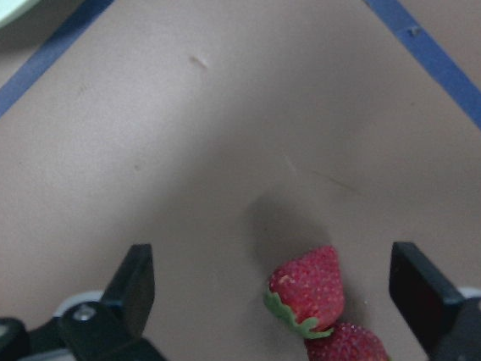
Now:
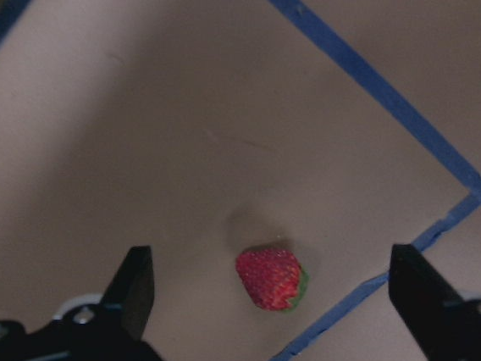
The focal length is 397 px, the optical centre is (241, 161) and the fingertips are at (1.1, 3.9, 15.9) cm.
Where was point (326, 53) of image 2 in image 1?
[440, 84]
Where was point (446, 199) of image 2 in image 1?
out of view
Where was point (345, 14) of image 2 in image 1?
[466, 42]
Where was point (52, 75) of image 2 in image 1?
[127, 73]
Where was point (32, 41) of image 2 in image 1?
[114, 33]
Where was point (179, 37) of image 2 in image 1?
[273, 46]
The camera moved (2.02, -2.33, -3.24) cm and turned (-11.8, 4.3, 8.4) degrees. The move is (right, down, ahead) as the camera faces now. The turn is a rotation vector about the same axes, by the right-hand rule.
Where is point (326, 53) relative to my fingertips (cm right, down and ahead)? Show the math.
In image 1: (440, 84)
Lens distortion: small
With the camera's turn undone = (440, 84) rotated by (11.8, -4.3, -8.4) degrees = (397, -29)
Parallax in y = -29 − 53 = -82 px
Pixels from centre = -29 − 161 = -190 px
Depth = (focal length × move down − pixels from centre × move ahead) / parallax = (397 × (-2.33) − (-190) × (-3.24)) / (-82) = (-925.01 − 615.6) / (-82) = -1540.61 / (-82) = 18.8 cm
Right of the camera = (x − centre x) × depth / focal length = (326 − 241) × 18.8 / 397 = 4.0 cm
Down from the camera = (y − centre y) × depth / focal length = (53 − 161) × 18.8 / 397 = -5.1 cm
Offset = (right, down, depth) − fingertips = (4.0, -5.1, 18.8) − (1.1, 3.9, 15.9) = (2.9, -9.0, 2.9) cm
Is that point where the fingertips would close? no
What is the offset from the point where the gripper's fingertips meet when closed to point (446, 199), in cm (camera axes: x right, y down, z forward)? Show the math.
In image 1: out of view, so can't triangulate
Depth by eye ≈ 20.7 cm
Right of the camera = (x − centre x) × depth / focal length = (446 − 241) × 20.7 / 397 = 10.7 cm
Down from the camera = (y − centre y) × depth / focal length = (199 − 161) × 20.7 / 397 = 2.0 cm
Offset = (right, down, depth) − fingertips = (10.7, 2.0, 20.7) − (1.1, 3.9, 15.9) = (9.6, -1.9, 4.8) cm
Is that point where the fingertips would close? no
